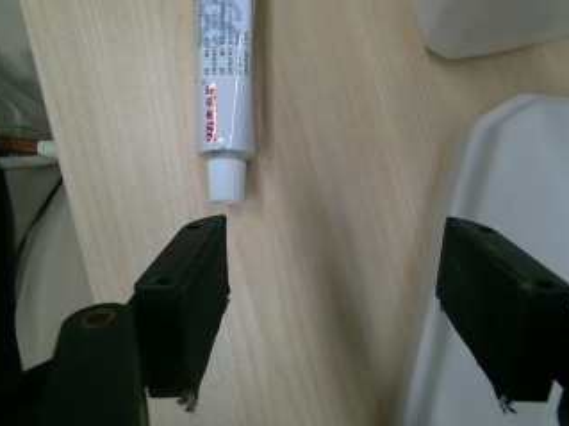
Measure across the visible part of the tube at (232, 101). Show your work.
Actual size ≈ 2.0 cm
Opposite edges: (198, 101), (252, 101)
Size in the image = 252 - 198 = 54 px
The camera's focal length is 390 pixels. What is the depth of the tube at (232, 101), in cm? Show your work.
Distance from the camera = focal length · actual size / size in the image = 390 · 2.0 / 54 = 14.4 cm
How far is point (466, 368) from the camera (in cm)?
14.9
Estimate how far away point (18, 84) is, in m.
0.27
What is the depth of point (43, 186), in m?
0.27
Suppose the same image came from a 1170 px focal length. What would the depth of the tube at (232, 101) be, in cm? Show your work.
Distance from the camera = focal length · actual size / size in the image = 1170 · 2.0 / 54 = 43.3 cm
